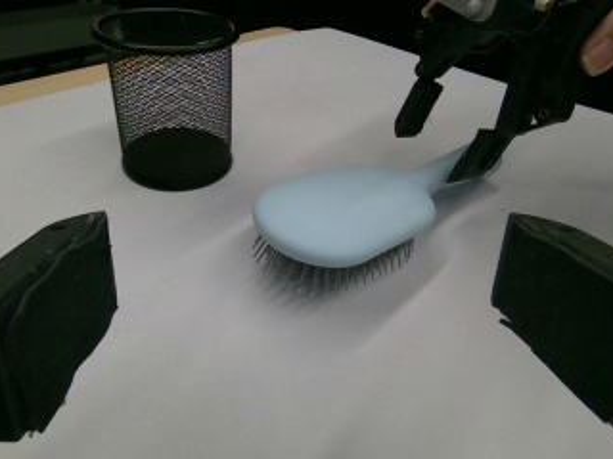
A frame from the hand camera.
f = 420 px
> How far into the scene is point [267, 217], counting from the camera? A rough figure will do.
21 centimetres
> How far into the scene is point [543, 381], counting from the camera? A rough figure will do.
21 centimetres
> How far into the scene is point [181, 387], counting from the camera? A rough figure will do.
18 centimetres
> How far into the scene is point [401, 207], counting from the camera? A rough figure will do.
24 centimetres
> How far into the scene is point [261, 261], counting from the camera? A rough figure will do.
25 centimetres
